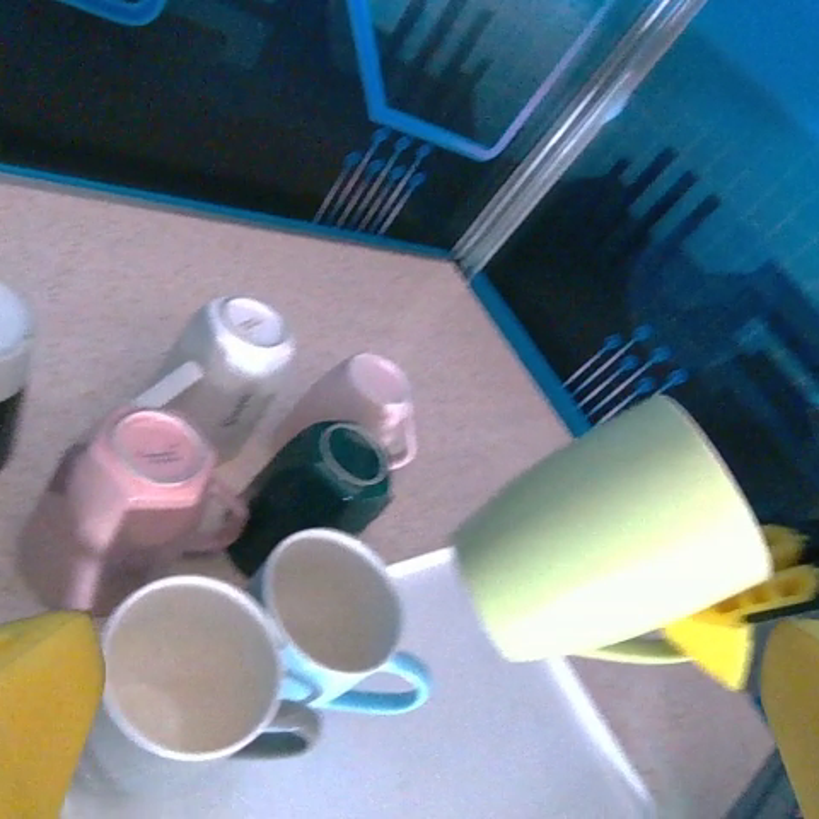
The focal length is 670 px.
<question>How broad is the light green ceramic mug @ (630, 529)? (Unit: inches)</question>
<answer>4.1 inches.</answer>
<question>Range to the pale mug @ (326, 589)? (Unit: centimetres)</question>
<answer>37.5 centimetres.</answer>
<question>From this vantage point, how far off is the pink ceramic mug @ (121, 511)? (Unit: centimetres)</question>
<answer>31.7 centimetres.</answer>
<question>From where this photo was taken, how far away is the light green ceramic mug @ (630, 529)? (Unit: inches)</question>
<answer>9.1 inches.</answer>
